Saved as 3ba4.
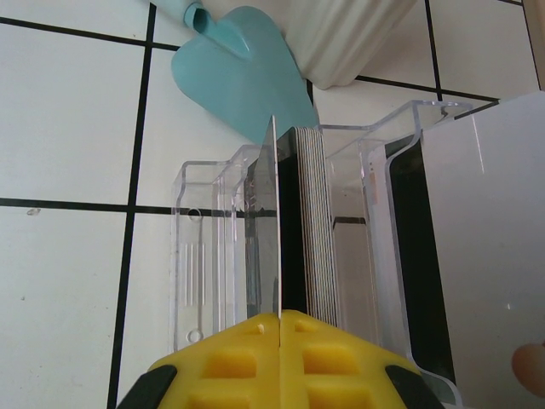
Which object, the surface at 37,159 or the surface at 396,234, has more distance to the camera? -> The surface at 37,159
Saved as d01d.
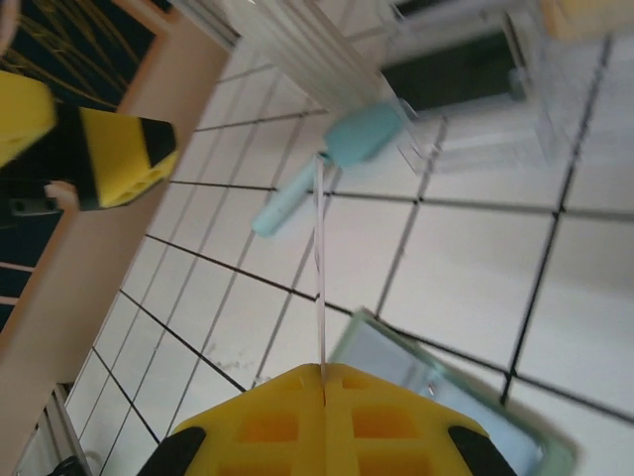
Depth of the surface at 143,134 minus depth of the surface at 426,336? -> About -3.4 cm
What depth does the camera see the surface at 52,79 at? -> About 61.0 cm
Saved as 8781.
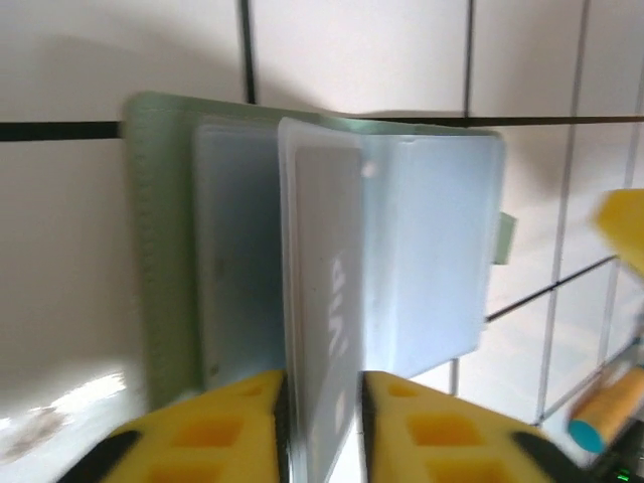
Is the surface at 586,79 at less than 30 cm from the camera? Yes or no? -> Yes
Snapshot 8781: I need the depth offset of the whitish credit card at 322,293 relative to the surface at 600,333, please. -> About -21.7 cm
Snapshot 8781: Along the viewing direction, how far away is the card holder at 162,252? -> About 10.2 cm
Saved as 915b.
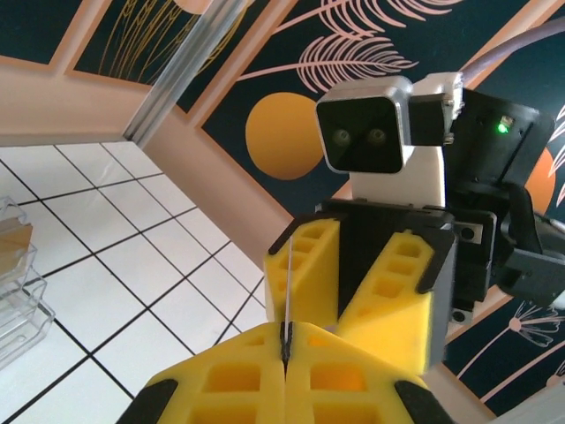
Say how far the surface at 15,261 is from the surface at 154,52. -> About 48.8 cm
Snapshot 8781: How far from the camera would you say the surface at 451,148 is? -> About 15.2 cm
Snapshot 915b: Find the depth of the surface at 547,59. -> About 57.8 cm
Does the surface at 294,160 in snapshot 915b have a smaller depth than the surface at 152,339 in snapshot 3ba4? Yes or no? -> No
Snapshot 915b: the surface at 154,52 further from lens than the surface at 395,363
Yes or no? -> Yes
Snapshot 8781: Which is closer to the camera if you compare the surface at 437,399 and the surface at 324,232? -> The surface at 437,399
